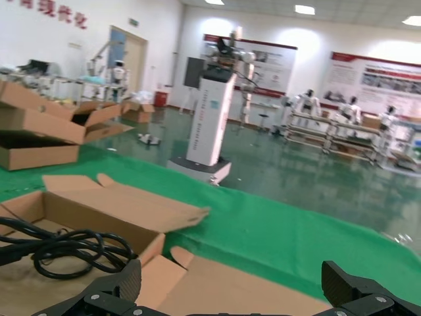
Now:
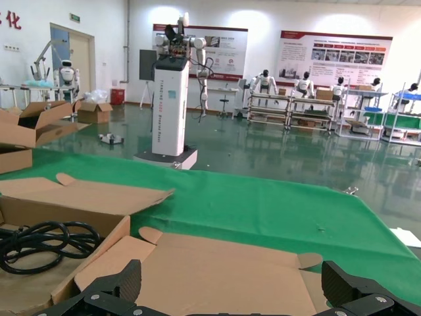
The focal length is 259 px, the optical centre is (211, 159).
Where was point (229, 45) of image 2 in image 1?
[276, 62]
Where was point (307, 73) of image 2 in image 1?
[354, 98]
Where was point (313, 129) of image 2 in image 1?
[353, 157]
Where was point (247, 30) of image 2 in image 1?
[297, 48]
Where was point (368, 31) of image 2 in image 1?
out of view
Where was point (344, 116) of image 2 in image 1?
[390, 148]
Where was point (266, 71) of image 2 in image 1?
[310, 91]
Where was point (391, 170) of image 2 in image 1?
out of view
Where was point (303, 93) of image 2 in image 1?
[347, 118]
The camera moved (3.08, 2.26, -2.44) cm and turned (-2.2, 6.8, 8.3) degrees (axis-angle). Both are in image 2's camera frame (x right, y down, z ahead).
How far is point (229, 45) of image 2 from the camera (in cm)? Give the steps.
Match in image 1: (276, 62)
Lens distortion: small
With the camera's turn undone = (276, 62) rotated by (2.2, -6.8, -8.3) degrees = (230, 46)
Disparity in x = 230 - 229 = 1 px, too small to triangulate
Depth ≈ 641.5 cm
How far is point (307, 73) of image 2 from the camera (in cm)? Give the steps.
Match in image 1: (354, 98)
Lens distortion: small
With the camera's turn undone = (354, 98) rotated by (2.2, -6.8, -8.3) degrees = (307, 74)
Disparity in y = 74 - 73 = 1 px, too small to triangulate
Depth ≈ 620.8 cm
